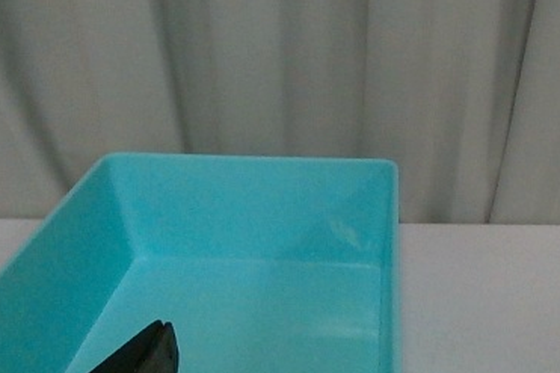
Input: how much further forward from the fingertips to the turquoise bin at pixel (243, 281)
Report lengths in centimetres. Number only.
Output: 32.3
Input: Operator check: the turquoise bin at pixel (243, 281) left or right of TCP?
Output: left
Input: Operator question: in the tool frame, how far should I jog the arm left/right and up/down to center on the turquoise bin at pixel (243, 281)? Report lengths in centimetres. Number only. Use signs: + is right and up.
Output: -10.1, -24.1
